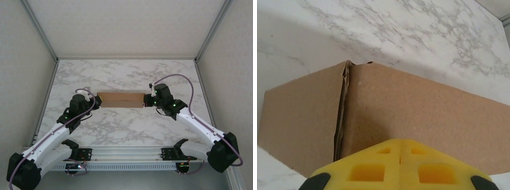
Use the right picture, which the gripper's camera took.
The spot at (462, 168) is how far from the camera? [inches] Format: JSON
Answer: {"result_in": 2.7}
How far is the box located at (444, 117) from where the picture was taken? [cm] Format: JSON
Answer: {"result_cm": 12.8}
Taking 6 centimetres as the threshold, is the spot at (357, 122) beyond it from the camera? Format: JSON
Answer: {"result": true}
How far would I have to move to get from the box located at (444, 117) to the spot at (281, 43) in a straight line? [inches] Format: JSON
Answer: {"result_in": 8.0}
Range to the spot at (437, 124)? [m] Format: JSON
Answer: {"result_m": 0.125}
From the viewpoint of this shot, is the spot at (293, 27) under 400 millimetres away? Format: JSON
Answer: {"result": true}
